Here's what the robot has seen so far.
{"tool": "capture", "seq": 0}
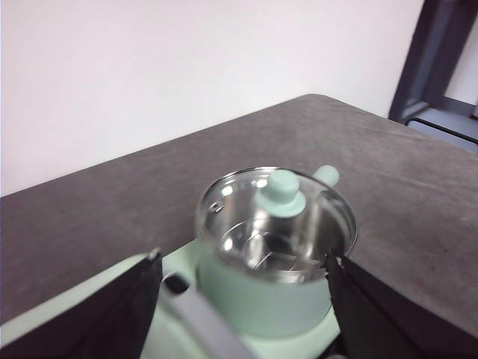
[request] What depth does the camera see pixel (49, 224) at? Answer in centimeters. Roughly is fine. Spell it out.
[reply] Fifty-one centimetres.
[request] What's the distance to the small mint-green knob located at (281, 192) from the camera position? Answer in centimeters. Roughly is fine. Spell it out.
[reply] Thirty-one centimetres.
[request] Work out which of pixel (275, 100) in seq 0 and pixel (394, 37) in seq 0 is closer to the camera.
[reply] Pixel (275, 100) in seq 0.
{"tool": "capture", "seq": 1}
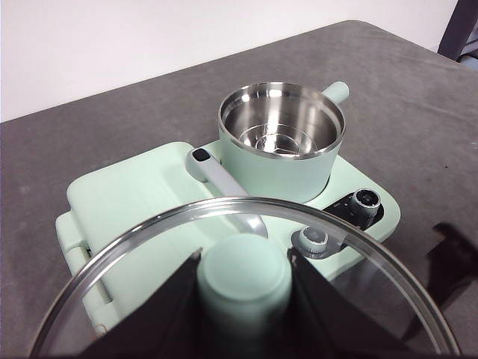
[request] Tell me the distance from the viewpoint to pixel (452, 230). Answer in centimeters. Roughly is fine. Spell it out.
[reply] Forty-eight centimetres.
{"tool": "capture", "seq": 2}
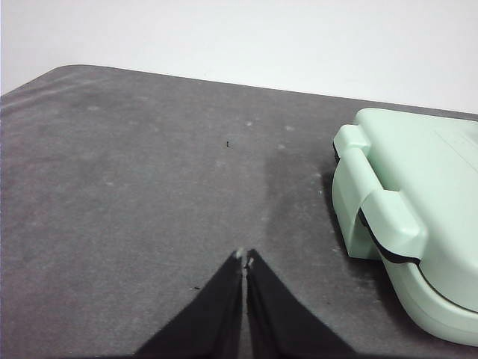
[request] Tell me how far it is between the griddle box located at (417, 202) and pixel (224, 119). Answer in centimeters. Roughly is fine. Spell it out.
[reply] Thirty-five centimetres.
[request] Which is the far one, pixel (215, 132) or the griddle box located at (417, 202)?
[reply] Pixel (215, 132).
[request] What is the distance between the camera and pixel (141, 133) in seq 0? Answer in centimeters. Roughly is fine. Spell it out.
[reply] Sixty-eight centimetres.
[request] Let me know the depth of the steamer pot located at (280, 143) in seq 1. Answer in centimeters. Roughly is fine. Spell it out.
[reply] Forty-seven centimetres.
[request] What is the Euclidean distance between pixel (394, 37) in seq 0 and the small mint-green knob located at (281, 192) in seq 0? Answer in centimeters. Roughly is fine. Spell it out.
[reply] One hundred nineteen centimetres.
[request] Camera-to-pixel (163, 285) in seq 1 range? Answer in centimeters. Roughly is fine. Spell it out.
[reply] Ten centimetres.
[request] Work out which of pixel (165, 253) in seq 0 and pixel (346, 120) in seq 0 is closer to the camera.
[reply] Pixel (165, 253) in seq 0.
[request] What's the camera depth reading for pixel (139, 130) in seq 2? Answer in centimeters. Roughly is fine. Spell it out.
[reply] Forty-six centimetres.
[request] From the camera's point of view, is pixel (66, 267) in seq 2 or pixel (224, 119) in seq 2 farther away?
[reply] Pixel (224, 119) in seq 2.
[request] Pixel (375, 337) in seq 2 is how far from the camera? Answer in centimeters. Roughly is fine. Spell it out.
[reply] Twenty-three centimetres.
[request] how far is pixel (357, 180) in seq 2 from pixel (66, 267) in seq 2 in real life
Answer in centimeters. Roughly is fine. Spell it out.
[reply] Twenty-four centimetres.
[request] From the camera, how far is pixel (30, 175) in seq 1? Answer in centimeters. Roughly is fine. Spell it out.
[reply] Fifty-three centimetres.
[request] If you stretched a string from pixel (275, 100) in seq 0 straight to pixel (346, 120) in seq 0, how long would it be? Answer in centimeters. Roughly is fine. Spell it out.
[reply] Twenty centimetres.
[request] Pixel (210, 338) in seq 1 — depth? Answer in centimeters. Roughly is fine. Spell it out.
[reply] Ten centimetres.
